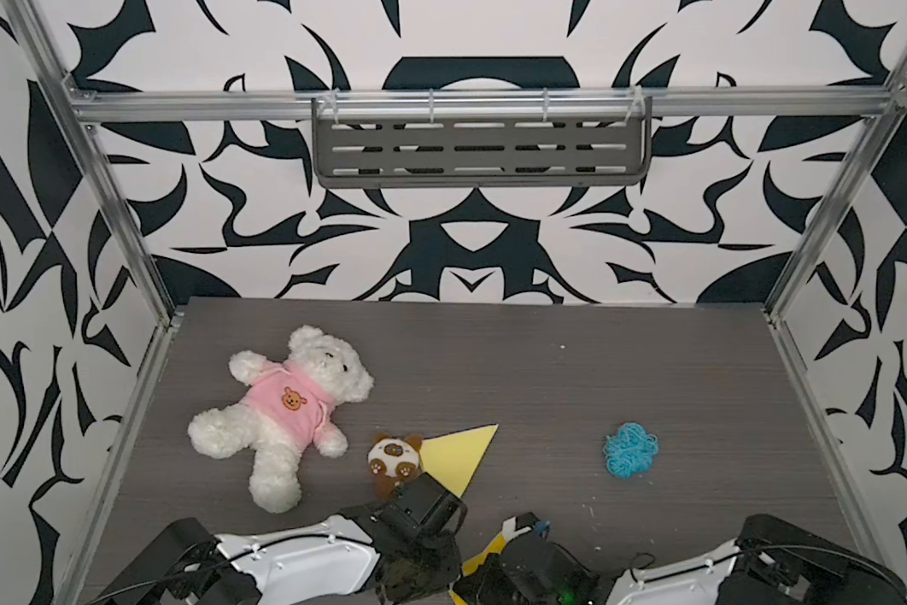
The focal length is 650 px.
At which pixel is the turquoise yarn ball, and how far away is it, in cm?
(629, 452), 99.9 cm
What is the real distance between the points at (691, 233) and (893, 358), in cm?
37.3
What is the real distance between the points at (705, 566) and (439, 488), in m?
0.286
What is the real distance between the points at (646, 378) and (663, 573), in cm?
58.2
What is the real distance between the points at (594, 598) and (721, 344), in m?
0.674
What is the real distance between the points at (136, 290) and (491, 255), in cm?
65.1
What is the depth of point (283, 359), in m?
1.036
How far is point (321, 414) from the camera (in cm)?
99.9
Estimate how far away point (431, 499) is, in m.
0.715
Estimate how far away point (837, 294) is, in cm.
109.9
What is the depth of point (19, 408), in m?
0.862
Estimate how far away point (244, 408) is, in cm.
95.8
